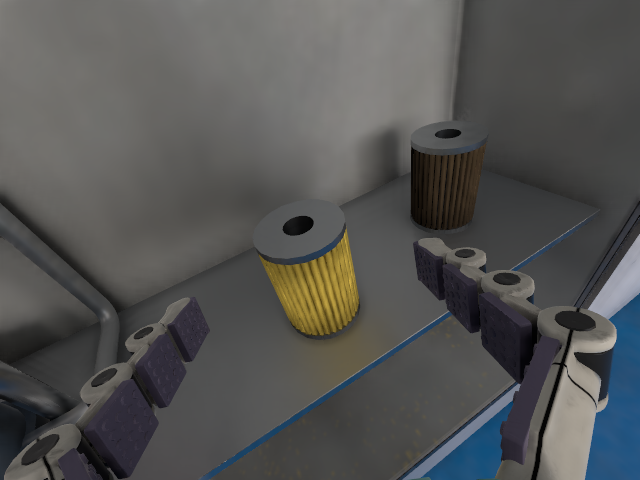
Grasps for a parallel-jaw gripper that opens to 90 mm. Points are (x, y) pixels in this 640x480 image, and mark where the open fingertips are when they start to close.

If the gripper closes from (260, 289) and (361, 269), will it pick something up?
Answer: Yes

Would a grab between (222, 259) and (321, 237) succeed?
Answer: No

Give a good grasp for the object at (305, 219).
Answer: [[253, 272], [360, 237]]

